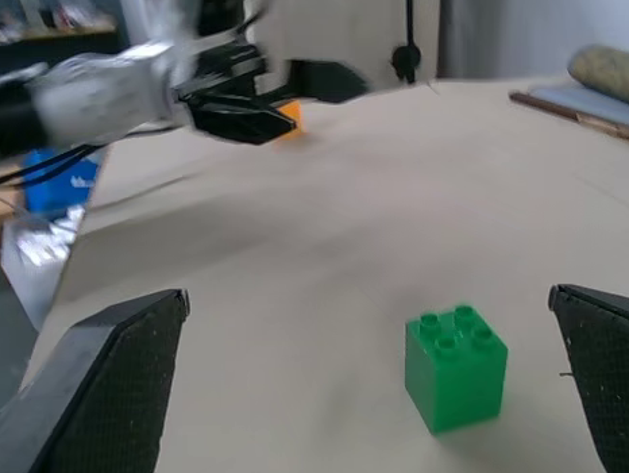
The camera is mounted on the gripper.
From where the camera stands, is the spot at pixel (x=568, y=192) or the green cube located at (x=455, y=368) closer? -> In the depth comparison of the spot at pixel (x=568, y=192) and the green cube located at (x=455, y=368), the closer one is the green cube located at (x=455, y=368).
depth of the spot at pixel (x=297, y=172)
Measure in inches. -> Seen from the camera, the spot at pixel (x=297, y=172) lies at a depth of 19.0 inches.
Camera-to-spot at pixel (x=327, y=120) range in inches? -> Relative to the camera, the spot at pixel (x=327, y=120) sits at a depth of 24.3 inches.
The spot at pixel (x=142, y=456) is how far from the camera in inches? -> In camera coordinates, the spot at pixel (x=142, y=456) has a depth of 3.1 inches.
